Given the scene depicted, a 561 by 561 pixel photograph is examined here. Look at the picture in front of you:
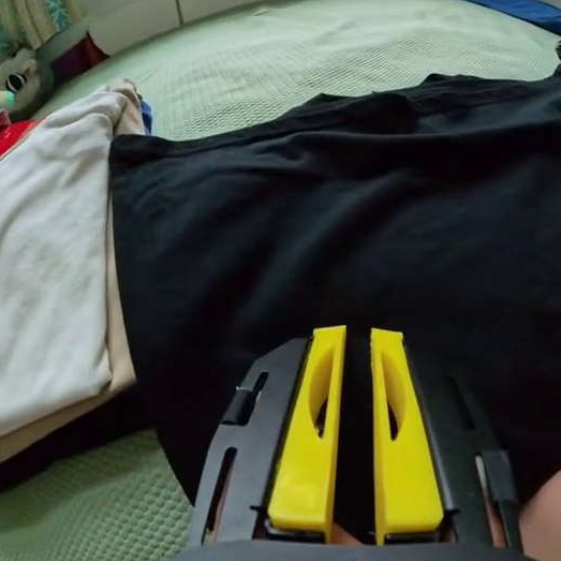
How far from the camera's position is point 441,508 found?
0.157ft

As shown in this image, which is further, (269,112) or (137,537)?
(269,112)

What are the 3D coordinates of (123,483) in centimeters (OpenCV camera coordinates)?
(-12.9, 13.9, 18.2)

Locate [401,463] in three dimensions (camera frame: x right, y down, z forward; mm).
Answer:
(29, 46, 62)

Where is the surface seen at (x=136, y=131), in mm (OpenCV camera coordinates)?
(-156, -160, 294)

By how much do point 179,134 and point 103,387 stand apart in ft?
1.061

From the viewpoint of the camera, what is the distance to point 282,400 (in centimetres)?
8.6

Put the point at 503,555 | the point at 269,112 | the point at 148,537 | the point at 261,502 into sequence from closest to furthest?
the point at 503,555
the point at 261,502
the point at 148,537
the point at 269,112

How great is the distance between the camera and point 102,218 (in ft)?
0.798

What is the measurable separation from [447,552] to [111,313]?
234mm

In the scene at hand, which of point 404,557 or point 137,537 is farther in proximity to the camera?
point 137,537

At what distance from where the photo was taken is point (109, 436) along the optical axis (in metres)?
0.201

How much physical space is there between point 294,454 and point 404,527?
0.111 feet

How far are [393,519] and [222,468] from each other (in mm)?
45

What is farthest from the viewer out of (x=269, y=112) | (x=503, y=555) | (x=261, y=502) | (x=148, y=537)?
(x=269, y=112)

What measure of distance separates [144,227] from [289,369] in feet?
0.621

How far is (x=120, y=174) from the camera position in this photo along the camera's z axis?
0.275 metres

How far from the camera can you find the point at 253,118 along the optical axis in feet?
1.197

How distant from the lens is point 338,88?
377 millimetres

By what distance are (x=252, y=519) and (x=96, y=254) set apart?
23.6cm

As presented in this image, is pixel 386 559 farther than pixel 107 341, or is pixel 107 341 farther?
pixel 107 341

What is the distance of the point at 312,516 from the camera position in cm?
5.3

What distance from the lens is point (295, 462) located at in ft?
0.221
